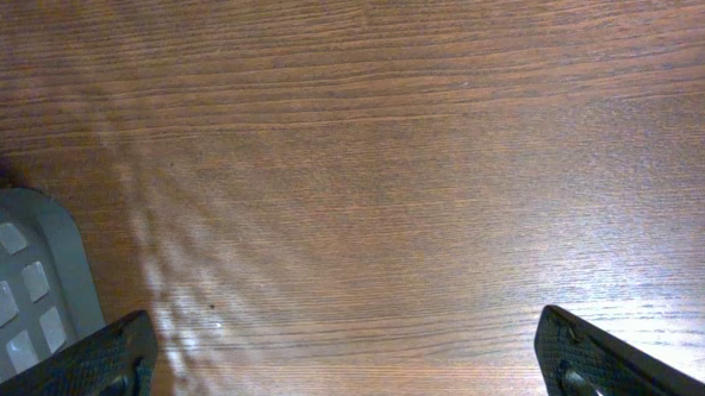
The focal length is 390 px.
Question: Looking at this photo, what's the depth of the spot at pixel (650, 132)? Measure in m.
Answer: 0.214

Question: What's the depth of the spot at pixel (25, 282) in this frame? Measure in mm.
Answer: 217

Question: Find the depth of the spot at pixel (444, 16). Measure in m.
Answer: 0.204

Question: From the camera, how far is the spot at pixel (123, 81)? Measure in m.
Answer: 0.232

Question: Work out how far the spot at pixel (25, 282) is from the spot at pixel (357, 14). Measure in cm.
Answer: 24.0

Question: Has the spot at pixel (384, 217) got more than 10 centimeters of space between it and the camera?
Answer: Yes.

